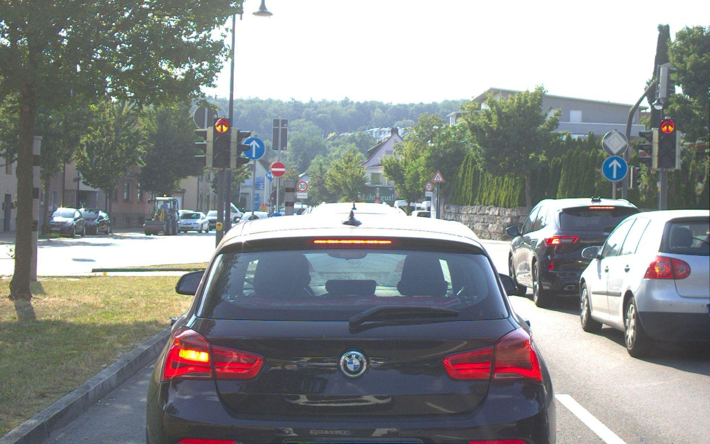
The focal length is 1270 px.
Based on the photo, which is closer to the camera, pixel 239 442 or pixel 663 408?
pixel 239 442

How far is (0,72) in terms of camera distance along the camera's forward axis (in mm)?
15840

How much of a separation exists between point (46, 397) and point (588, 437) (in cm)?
377

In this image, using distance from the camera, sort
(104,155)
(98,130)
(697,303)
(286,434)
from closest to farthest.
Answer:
(286,434)
(697,303)
(98,130)
(104,155)

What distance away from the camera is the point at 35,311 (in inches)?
637

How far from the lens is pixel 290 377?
492 cm

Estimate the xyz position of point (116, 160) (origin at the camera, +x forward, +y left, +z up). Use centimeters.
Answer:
(7649, 1424, 346)

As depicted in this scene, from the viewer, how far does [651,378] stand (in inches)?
440

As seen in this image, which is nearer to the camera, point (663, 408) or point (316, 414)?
point (316, 414)

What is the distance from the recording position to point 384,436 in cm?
484

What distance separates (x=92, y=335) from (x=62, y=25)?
3.90 meters

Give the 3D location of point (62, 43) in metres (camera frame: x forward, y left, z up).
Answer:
(15.33, 3.51, 2.09)

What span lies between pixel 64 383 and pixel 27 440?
2084 mm

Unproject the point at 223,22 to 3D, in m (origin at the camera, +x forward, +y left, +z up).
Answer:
(16.90, 1.72, 2.58)

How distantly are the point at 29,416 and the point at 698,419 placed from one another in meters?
4.67

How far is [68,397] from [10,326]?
212 inches

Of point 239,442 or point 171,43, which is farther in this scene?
point 171,43

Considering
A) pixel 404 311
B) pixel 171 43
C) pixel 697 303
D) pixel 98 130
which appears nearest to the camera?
pixel 404 311

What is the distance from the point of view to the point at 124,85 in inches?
657

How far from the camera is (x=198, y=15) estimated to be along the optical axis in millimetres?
18049

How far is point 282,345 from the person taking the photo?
494 cm

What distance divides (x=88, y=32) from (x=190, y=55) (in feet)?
4.27

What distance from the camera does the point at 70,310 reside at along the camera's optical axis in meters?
16.4
